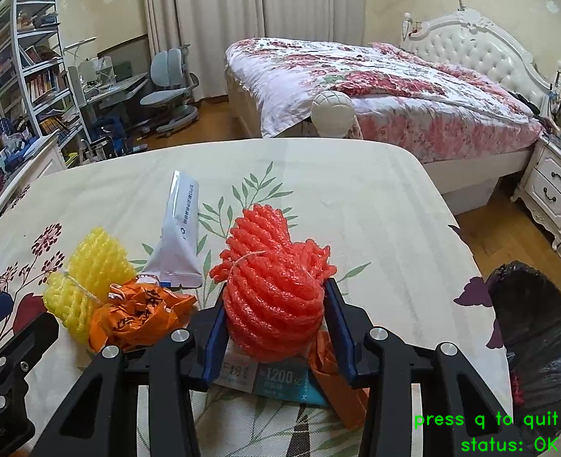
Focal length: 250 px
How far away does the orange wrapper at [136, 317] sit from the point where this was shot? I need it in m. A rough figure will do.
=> Close to 0.10 m.
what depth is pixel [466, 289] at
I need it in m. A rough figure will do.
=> About 0.14 m.
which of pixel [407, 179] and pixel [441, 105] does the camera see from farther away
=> Pixel [441, 105], it's more distant.
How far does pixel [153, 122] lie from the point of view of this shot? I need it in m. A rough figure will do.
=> It's about 2.05 m away.
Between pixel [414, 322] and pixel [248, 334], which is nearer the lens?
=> Pixel [248, 334] is nearer the lens.
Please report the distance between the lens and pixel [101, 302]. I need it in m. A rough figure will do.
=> Roughly 0.11 m from the viewpoint.
